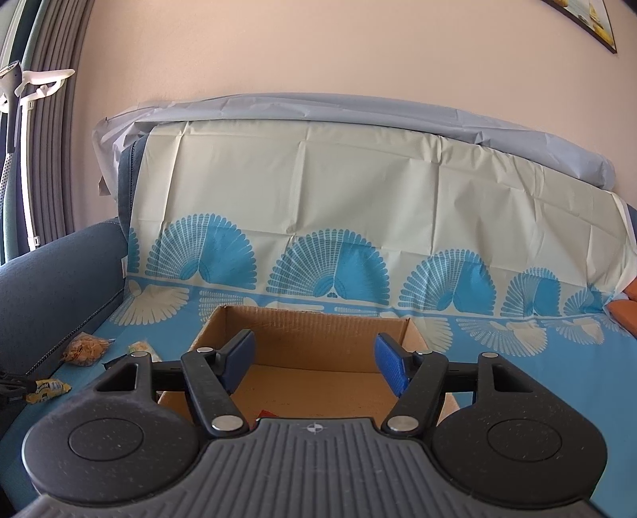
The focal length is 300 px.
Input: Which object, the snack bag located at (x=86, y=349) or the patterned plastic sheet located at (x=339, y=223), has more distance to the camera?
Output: The patterned plastic sheet.
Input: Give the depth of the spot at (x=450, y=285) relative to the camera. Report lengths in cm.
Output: 66.2 cm.
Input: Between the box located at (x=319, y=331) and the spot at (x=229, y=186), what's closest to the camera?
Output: The box located at (x=319, y=331).
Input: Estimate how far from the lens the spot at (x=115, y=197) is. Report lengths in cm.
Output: 64.2 cm.
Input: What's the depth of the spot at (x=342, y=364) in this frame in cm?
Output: 43.8 cm.
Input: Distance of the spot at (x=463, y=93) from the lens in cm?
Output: 71.5 cm.
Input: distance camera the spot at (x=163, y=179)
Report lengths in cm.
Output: 62.4 cm.
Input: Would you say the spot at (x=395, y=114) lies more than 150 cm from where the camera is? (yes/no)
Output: No.
